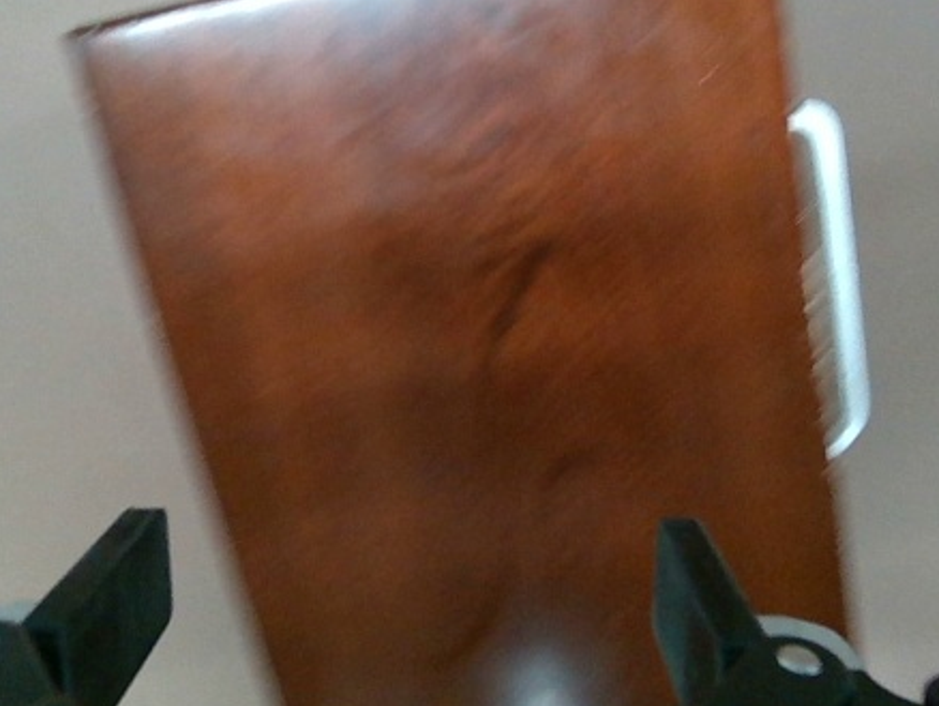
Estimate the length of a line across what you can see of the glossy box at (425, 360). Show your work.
Physical size ≈ 24.9 cm
Edge pixels: (188, 416), (802, 272)
Size in the image = √((802 − 188)² + (416 − 272)²) = 631 px
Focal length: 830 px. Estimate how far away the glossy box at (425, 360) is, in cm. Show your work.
Depth = focal length × physical size / size in the image = 830 × 24.9 / 631 = 32.8 cm
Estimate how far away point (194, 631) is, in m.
0.607
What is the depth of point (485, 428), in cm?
33.6
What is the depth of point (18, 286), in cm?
54.9
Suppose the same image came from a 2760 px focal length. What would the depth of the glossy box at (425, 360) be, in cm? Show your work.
Depth = focal length × physical size / size in the image = 2760 × 24.9 / 631 = 108.9 cm
